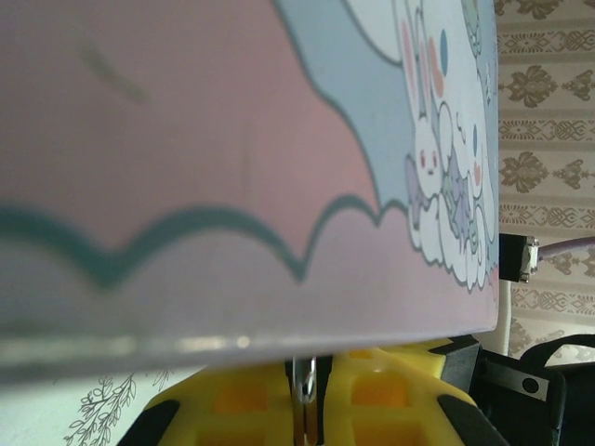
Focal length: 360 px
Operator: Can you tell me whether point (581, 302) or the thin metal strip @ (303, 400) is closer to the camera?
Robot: thin metal strip @ (303, 400)
